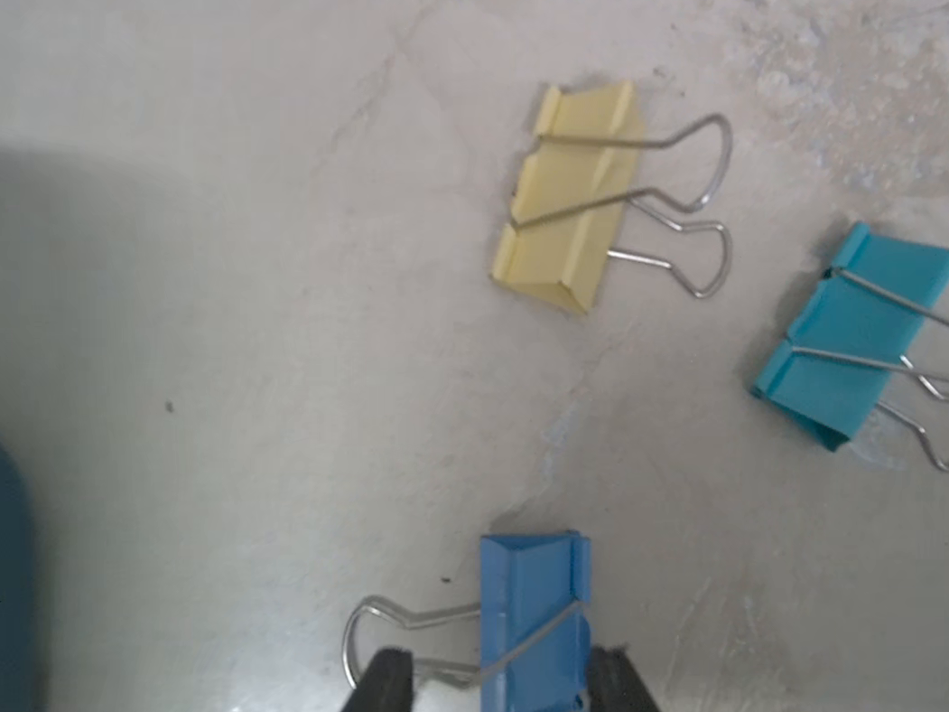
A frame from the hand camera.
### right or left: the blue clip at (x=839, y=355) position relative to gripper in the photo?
right

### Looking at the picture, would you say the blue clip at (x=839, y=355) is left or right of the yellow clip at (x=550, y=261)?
right

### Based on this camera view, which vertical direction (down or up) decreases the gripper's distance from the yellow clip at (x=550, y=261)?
up

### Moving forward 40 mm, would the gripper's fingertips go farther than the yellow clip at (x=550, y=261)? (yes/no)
no

